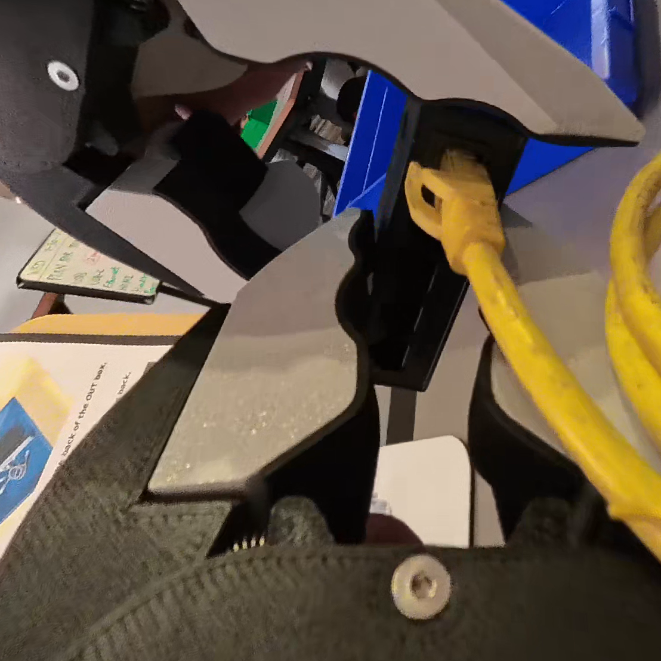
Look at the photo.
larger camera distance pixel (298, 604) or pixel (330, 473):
Pixel (330, 473)
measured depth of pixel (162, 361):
9 centimetres
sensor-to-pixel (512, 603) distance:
5 centimetres
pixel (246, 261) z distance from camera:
15 centimetres
